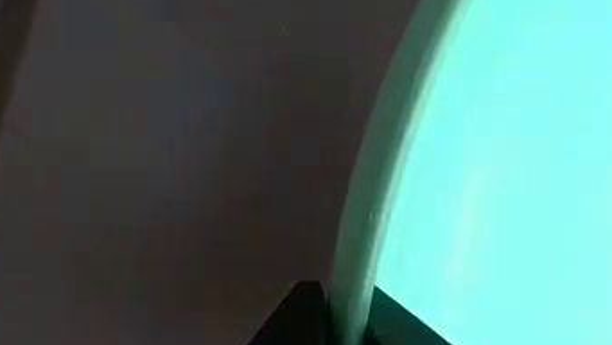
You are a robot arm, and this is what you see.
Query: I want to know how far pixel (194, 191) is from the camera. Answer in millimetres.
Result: 276mm
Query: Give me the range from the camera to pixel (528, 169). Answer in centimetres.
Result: 15.1cm
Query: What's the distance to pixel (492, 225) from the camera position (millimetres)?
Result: 148mm
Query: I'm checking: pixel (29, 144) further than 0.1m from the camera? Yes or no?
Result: Yes
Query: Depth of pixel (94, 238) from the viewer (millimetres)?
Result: 261mm
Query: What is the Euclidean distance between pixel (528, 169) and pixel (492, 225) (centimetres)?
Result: 1.7cm
